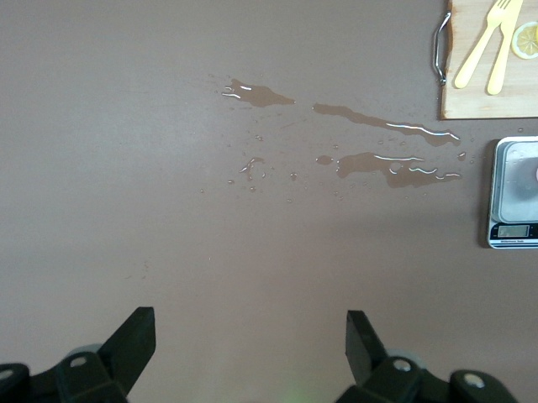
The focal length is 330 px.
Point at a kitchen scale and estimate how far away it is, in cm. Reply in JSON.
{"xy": [513, 228], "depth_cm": 58.7}
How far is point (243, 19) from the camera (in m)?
0.560
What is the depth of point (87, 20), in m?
0.565
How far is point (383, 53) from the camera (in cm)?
56.4
